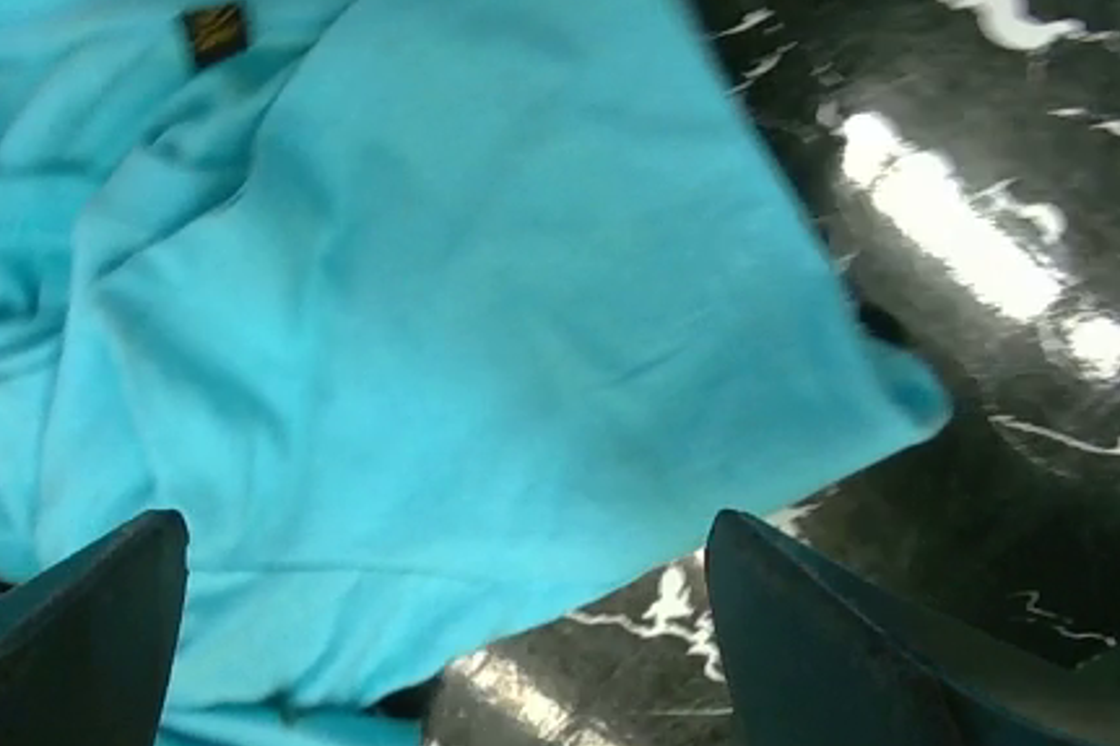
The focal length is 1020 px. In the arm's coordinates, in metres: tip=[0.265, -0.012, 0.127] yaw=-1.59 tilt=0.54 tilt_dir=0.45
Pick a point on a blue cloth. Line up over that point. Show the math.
Blue cloth: pixel (440, 292)
Going straight down, the gripper lands at: (559, 329)
Gap right in the picture ≈ -0.030 m
Gap up in the picture ≈ 0.006 m
Picture right, in the arm's axes = (cos(yaw), sin(yaw)) = (cos(-1.59), sin(-1.59)) = (-0.019, -1.000)
Picture up, in the arm's axes = (-sin(yaw), cos(yaw)) = (1.000, -0.019)
Move = gap right × picture right + gap up × picture up = -0.030 × (-0.019, -1.000) + 0.006 × (1.000, -0.019) = (0.007, 0.030) m
New position = tip + move = (0.265, -0.012) + (0.007, 0.030) = (0.272, 0.018) m
Distance to move = √(0.007² + 0.030²) = 0.031 m
Already lined up (within 0.02 m)? 0.031 ≥ 0.02, so no
